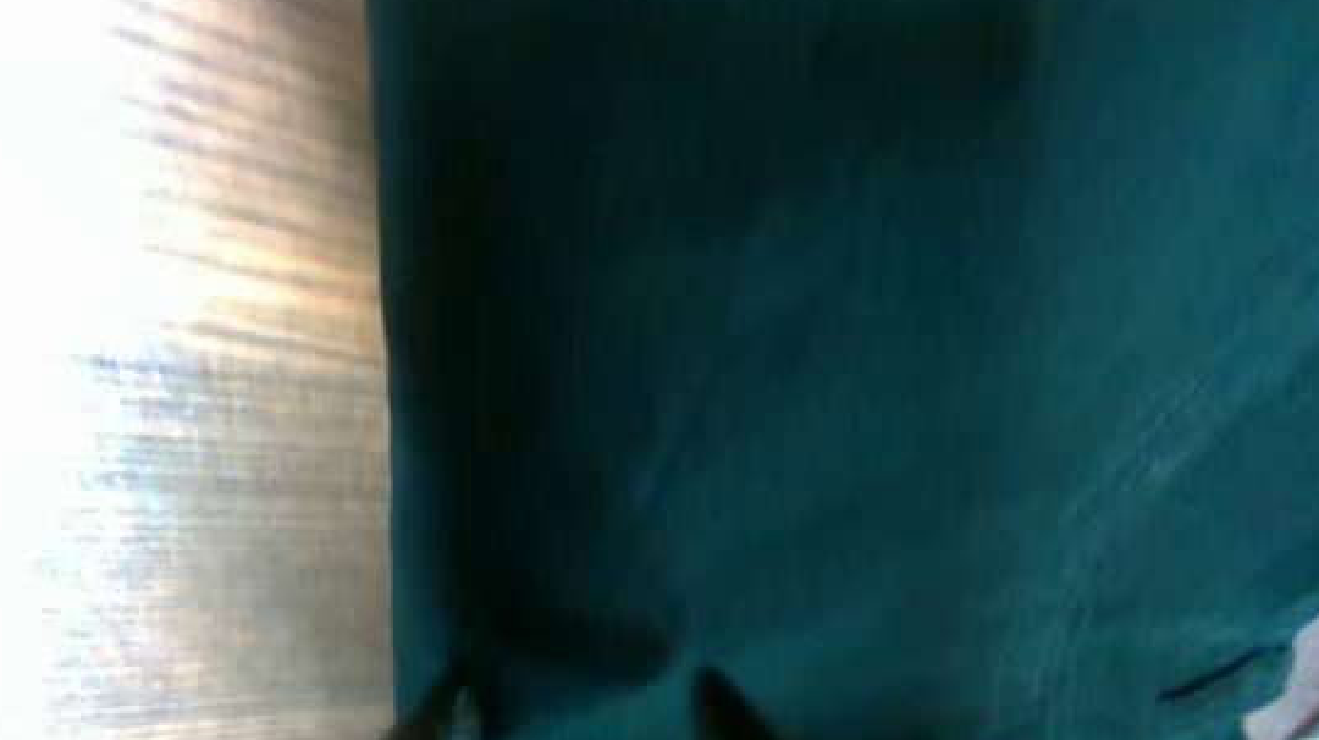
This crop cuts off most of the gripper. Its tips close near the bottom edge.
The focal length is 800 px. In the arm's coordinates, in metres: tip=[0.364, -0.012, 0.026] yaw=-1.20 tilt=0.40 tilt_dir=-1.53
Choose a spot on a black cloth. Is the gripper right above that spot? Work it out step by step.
Black cloth: at (878, 277)
Where the gripper would land: (499, 522)
Offset right in the image ~ 0.066 m
Offset up in the image ~ 0.031 m
Image right, in the arm's axes = (cos(yaw), sin(yaw)) = (cos(-1.20), sin(-1.20)) = (0.362, -0.932)
Image up, in the arm's axes = (-sin(yaw), cos(yaw)) = (0.932, 0.362)
Move = offset right * image right + offset up * image up = 0.066 * (0.362, -0.932) + 0.031 * (0.932, 0.362) = (0.053, -0.050) m
New position = tip + move = (0.364, -0.012) + (0.053, -0.050) = (0.417, -0.062) m
Length of the move = sqrt(0.053**2 + (-0.050)**2) = 0.073 m
Lined up (within 0.02 m)? 0.073 >= 0.02, so no
